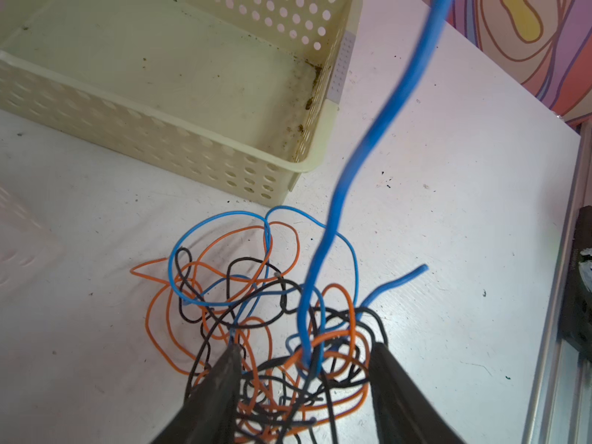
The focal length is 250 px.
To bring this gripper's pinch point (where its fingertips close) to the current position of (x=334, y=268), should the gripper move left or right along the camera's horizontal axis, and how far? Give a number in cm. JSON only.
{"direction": "right", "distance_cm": 3.3}

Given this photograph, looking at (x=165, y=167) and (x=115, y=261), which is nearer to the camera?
(x=115, y=261)

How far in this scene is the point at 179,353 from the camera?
18.2 centimetres

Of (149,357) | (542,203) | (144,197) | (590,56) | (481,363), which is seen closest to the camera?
(149,357)

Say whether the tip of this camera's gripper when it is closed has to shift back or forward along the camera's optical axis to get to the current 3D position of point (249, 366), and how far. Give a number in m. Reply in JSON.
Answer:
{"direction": "forward", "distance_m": 0.092}

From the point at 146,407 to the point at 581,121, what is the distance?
0.737m

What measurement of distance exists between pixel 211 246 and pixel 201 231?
0.048 ft

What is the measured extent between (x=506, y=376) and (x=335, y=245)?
203mm

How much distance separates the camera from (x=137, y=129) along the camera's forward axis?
16.9cm

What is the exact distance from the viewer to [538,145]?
0.363 metres

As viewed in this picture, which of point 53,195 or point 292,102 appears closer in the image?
point 53,195

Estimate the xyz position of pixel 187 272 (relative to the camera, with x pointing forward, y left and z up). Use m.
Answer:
(0.197, 0.084, -0.037)

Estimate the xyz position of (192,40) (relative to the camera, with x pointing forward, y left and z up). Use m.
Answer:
(0.269, 0.111, 0.183)

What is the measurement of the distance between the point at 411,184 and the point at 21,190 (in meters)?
0.349

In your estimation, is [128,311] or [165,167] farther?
[165,167]

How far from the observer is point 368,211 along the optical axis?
0.838ft

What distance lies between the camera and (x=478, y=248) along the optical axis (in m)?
0.274

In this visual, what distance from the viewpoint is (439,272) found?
9.92 inches

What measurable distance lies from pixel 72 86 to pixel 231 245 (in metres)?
0.133

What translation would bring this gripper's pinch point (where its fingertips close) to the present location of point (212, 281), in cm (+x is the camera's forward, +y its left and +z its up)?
(10.6, 6.9, 0.5)

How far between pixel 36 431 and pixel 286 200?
0.214 meters

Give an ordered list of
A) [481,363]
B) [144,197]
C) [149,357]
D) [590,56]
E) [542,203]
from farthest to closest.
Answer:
[590,56], [542,203], [481,363], [144,197], [149,357]

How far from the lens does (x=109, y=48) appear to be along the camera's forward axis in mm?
243

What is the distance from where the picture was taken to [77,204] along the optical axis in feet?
0.647

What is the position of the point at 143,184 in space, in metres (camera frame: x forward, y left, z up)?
(0.213, 0.127, 0.029)

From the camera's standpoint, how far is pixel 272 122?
0.260m

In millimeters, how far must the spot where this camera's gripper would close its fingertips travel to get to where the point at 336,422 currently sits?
136
